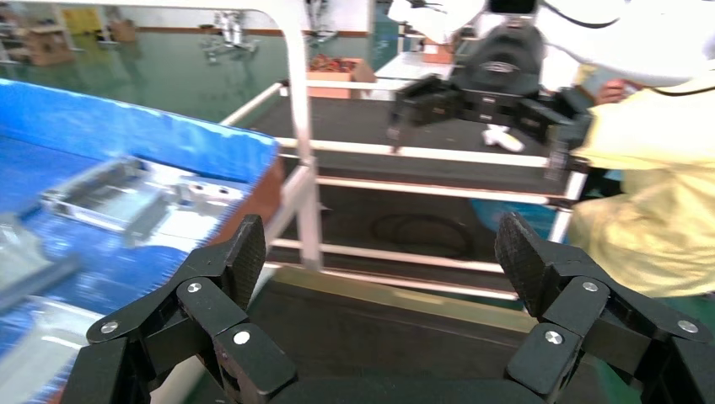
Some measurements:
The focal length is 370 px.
nearer the camera, the point at column 539, row 224 or the point at column 447, row 196	the point at column 539, row 224
nearer the camera, the point at column 377, row 364 or the point at column 518, row 160	the point at column 377, row 364
nearer the camera, the point at column 79, row 252 or the point at column 78, row 340	the point at column 78, row 340
the point at column 536, row 376 depth (from camera)	7.1 centimeters
direct distance the point at column 78, row 340–the point at column 447, row 196	146.5 centimeters
est. distance the point at column 539, row 224 to the point at column 536, row 376	125.5 centimeters
